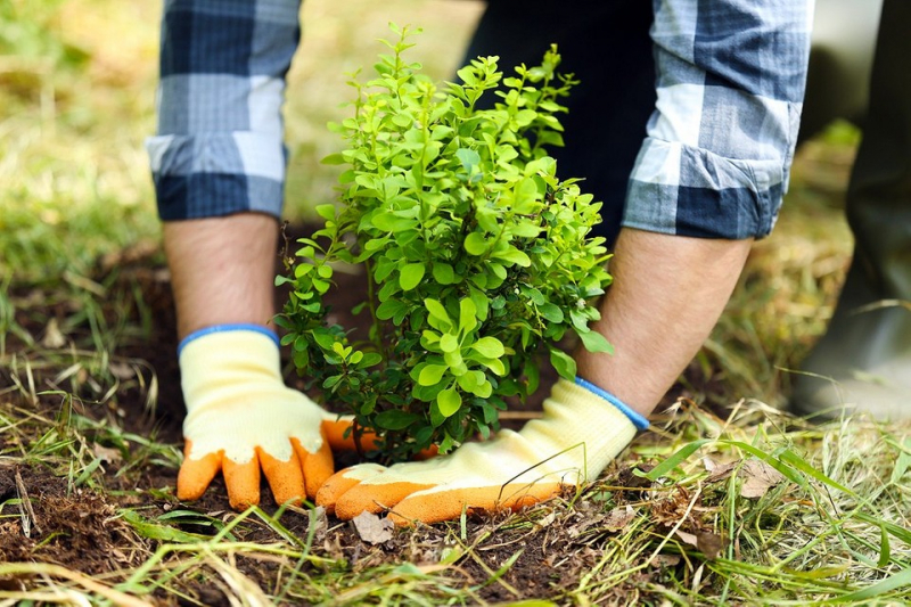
Estimate how far from the lens the glove cuff at pixel (228, 329) is. A rough figure will do. Reply in plain English. -> 105cm or so.
Estimate how far from the lens the small seedling at pixel (448, 252) is. A rough figure will do. Reply in plain English. -> 84cm or so.
Estimate how far from the lens the gardening glove at pixel (497, 464) is. A rough figure will do. Reply in plain English. -> 92cm or so.
Estimate how far from the lens the dried leaf at pixel (749, 476) is. A rough figure will do. Reply in plain English. -> 90cm or so.
